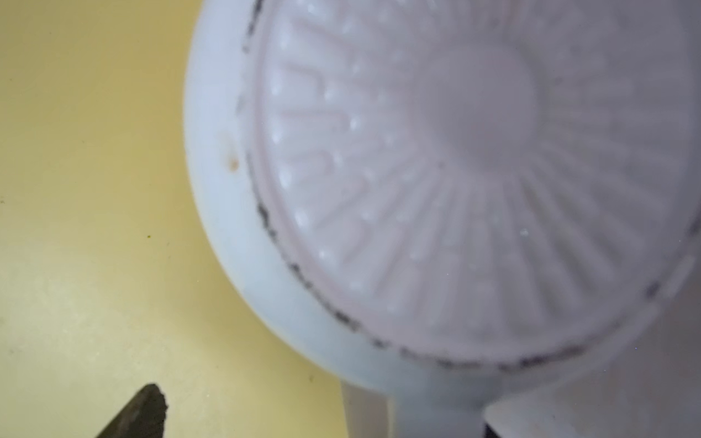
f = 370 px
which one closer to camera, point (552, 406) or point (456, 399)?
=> From the camera's viewpoint, the closer of point (552, 406) and point (456, 399) is point (456, 399).
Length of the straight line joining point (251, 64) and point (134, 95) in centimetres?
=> A straight line from point (251, 64) to point (134, 95) would be 9.8 cm long.
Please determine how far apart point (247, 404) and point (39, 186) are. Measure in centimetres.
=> The 3D distance between point (247, 404) and point (39, 186) comes to 10.6 cm.
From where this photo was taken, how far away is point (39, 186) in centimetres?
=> By my estimate, point (39, 186) is 11.7 cm from the camera.
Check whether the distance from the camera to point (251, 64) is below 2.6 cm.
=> no
